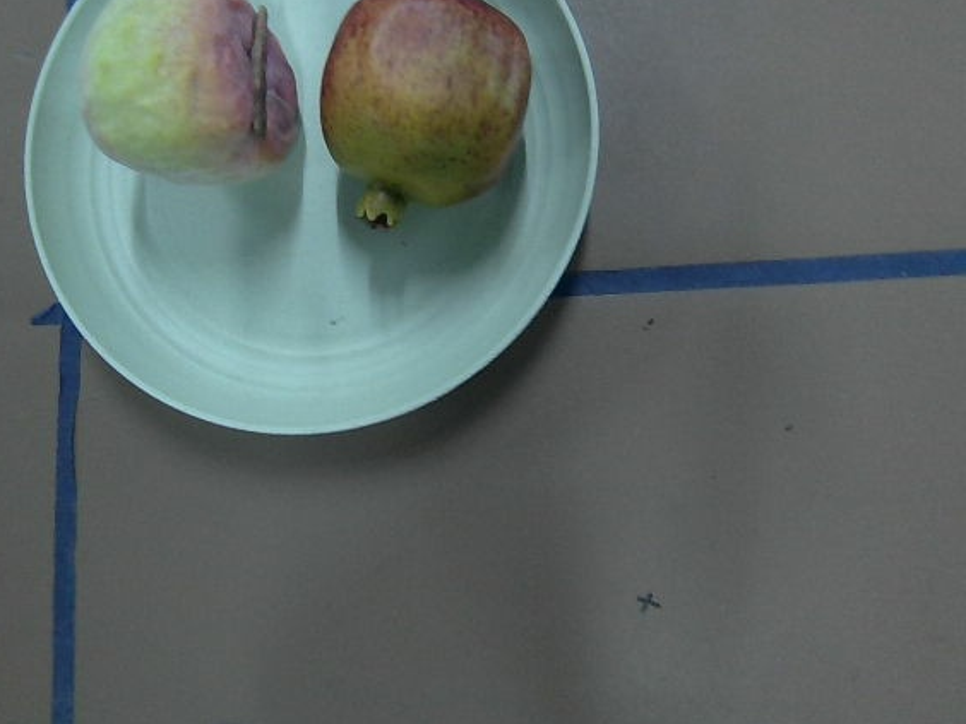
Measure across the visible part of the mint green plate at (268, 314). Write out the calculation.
Physical size ≈ 22.6 cm
Edge pixels: (26, 170), (595, 170)
Size in the image = 595 − 26 = 569 px
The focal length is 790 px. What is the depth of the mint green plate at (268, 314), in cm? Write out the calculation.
Depth = focal length × physical size ÷ size in the image = 790 × 22.6 ÷ 569 = 31.4 cm
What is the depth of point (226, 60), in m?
0.27
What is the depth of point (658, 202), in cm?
32.0
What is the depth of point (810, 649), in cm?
29.7
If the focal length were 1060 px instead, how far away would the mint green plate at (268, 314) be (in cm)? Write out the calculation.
Depth = focal length × physical size ÷ size in the image = 1060 × 22.6 ÷ 569 = 42.1 cm
